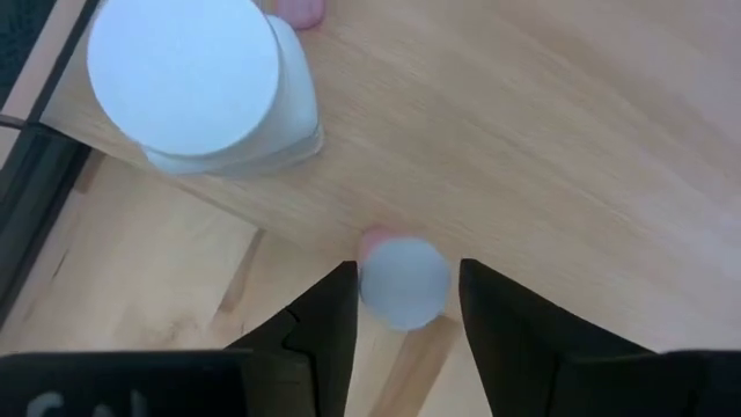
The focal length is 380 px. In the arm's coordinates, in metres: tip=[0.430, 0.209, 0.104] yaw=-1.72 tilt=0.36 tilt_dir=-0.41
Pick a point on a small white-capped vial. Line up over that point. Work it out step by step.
Small white-capped vial: at (403, 284)
Where the gripper would land: (408, 277)
Offset right in the picture ≈ -0.002 m
Offset up in the picture ≈ -0.001 m
Picture right, in the arm's axes = (cos(yaw), sin(yaw)) = (cos(-1.72), sin(-1.72)) = (-0.149, -0.989)
Picture up, in the arm's axes = (-sin(yaw), cos(yaw)) = (0.989, -0.149)
Move = offset right * picture right + offset up * picture up = -0.002 * (-0.149, -0.989) + (-0.001) * (0.989, -0.149) = (-0.001, 0.002) m
Goal = tip + move = (0.430, 0.209) + (-0.001, 0.002) = (0.429, 0.211) m
Distance to move = sqrt((-0.001)^2 + 0.002^2) = 0.002 m
Lined up before moving (within 0.02 m)? 0.002 < 0.02, so yes
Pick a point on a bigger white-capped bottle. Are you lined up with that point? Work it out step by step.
Bigger white-capped bottle: at (195, 85)
Where the gripper would land: (408, 277)
Offset right in the picture ≈ -0.049 m
Offset up in the picture ≈ 0.045 m
Picture right, in the arm's axes = (cos(yaw), sin(yaw)) = (cos(-1.72), sin(-1.72)) = (-0.149, -0.989)
Picture up, in the arm's axes = (-sin(yaw), cos(yaw)) = (0.989, -0.149)
Move = offset right * picture right + offset up * picture up = -0.049 * (-0.149, -0.989) + 0.045 * (0.989, -0.149) = (0.052, 0.042) m
Goal = tip + move = (0.430, 0.209) + (0.052, 0.042) = (0.482, 0.251) m
Distance to move = sqrt(0.052^2 + 0.042^2) = 0.067 m
Lined up (within 0.02 m)? 0.067 >= 0.02, so no
